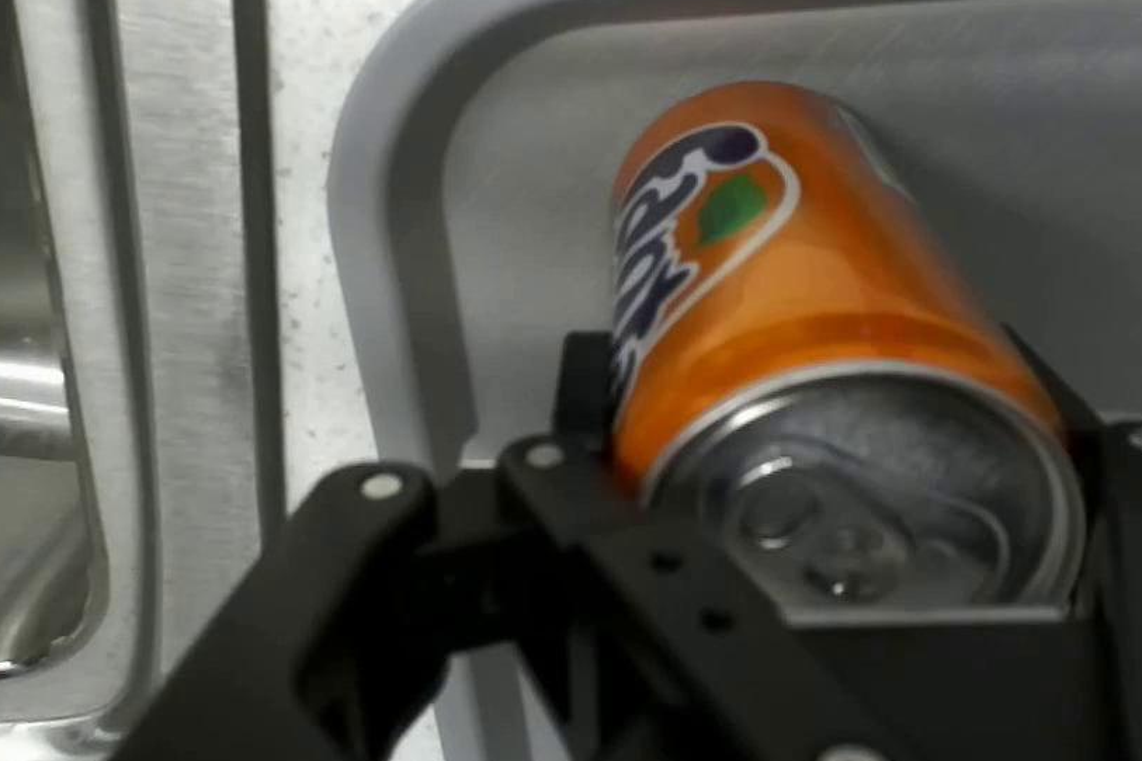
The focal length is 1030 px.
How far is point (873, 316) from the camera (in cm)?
12.6
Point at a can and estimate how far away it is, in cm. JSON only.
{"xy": [836, 416], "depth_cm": 12.3}
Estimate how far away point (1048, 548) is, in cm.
12.8
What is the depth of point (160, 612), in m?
0.271
